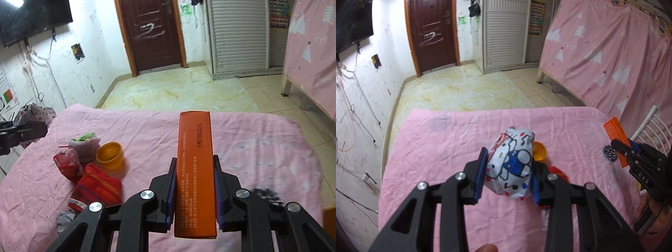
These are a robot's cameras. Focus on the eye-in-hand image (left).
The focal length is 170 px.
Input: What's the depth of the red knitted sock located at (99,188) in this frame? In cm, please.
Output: Approx. 16.5 cm
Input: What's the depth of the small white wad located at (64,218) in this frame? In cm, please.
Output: Approx. 12.5 cm
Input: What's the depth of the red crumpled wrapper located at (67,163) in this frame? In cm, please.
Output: Approx. 17.2 cm
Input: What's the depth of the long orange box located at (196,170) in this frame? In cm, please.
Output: Approx. 10.1 cm
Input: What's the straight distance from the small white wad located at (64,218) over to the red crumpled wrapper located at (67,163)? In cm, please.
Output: Approx. 7.5 cm
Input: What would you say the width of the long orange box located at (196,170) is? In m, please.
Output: Approx. 0.023 m
